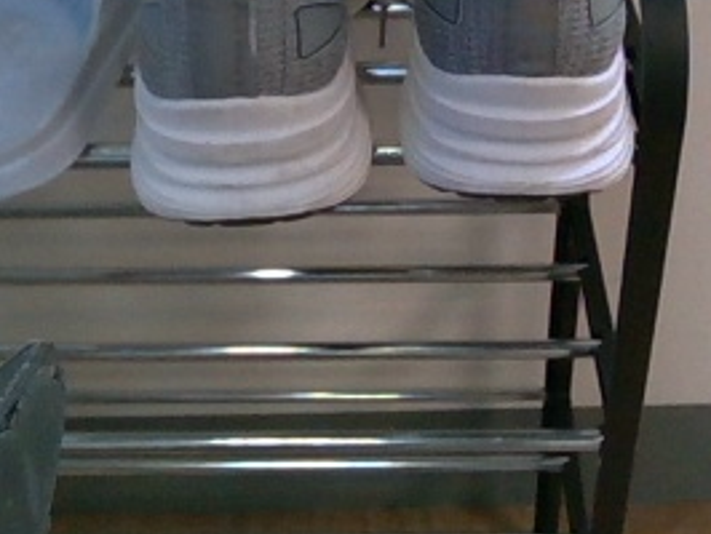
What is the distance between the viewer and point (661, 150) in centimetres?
34.0

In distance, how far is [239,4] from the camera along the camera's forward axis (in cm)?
32.9

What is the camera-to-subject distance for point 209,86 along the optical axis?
346mm

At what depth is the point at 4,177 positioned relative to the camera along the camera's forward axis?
0.37m

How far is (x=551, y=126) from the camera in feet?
1.09

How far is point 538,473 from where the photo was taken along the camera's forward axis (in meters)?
0.85

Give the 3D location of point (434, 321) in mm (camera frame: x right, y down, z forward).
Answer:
(55, 36, 738)

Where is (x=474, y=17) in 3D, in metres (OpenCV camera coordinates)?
(0.037, -0.078, 0.325)

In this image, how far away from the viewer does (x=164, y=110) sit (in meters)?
0.36

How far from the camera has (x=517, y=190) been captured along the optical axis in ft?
1.13

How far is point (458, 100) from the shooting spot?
1.116 feet

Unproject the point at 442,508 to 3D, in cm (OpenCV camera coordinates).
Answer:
(7.4, 19.9, 91.2)
